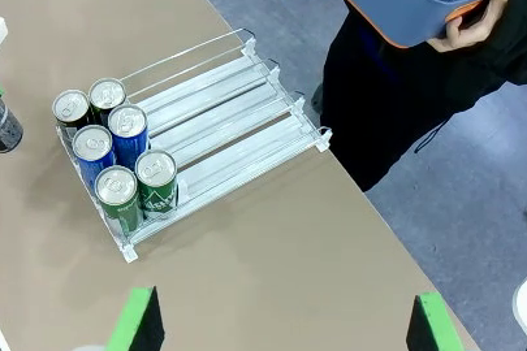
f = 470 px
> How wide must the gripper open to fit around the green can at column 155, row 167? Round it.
5 cm.
